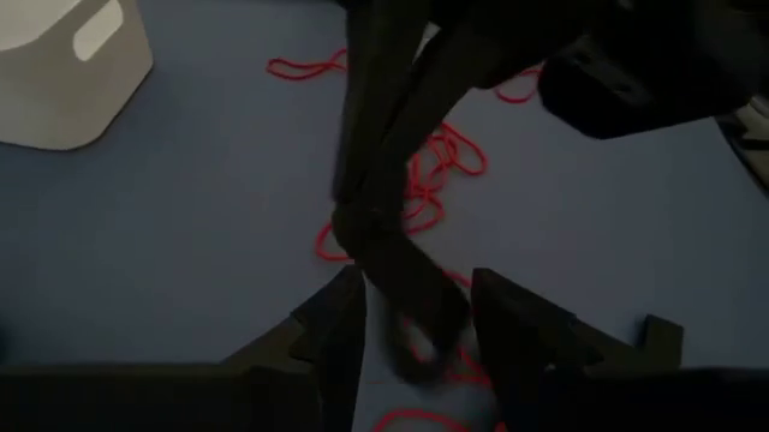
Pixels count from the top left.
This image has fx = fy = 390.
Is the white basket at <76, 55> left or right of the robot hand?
The lateral correction needed for the white basket at <76, 55> is to the left.

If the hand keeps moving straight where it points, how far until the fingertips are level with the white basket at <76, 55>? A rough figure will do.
Measured along the approach axis, the fingertips are short of the white basket at <76, 55> by 164 mm.

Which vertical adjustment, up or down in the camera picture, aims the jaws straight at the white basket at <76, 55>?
To point straight at the white basket at <76, 55>, the robot's hand shifts in its camera picture up.

